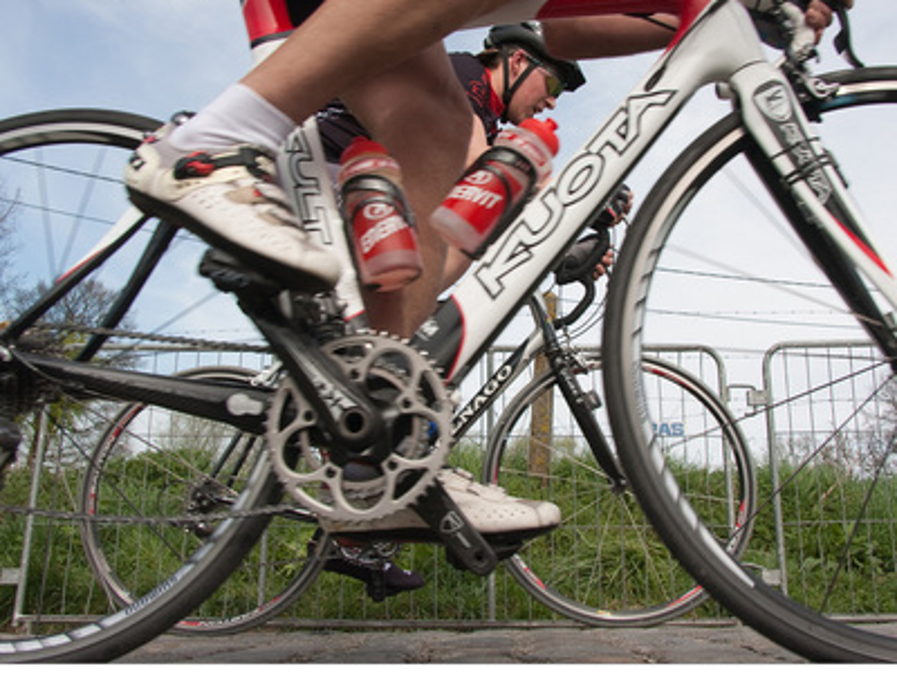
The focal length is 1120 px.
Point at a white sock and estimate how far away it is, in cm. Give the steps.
Position in the image: (234, 124)
Edge pixels: (169, 135), (292, 120)
Span in pixels = sqrt((292 - 169)^2 + (135 - 120)^2) = 124 px
Real span ≈ 13.0 cm
Depth = focal length * real span / span in pixels = 1120 * 13.0 / 124 = 117.4 cm
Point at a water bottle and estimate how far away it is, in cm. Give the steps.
Position in the image: (377, 218)
Edge pixels: (359, 137), (393, 288)
Span in pixels = sqrt((393 - 359)^2 + (288 - 137)^2) = 155 px
Real span ≈ 16.9 cm
Depth = focal length * real span / span in pixels = 1120 * 16.9 / 155 = 122.1 cm
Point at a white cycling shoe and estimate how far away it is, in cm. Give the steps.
Position in the image: (472, 505)
Edge pixels: (321, 521), (557, 508)
Span in pixels = sqrt((557 - 321)^2 + (521 - 508)^2) = 236 px
Real span ≈ 26.5 cm
Depth = focal length * real span / span in pixels = 1120 * 26.5 / 236 = 125.8 cm
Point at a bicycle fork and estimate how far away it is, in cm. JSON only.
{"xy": [830, 218], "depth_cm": 119.2}
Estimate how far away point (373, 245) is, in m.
1.211
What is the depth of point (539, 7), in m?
1.288
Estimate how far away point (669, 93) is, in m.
1.241
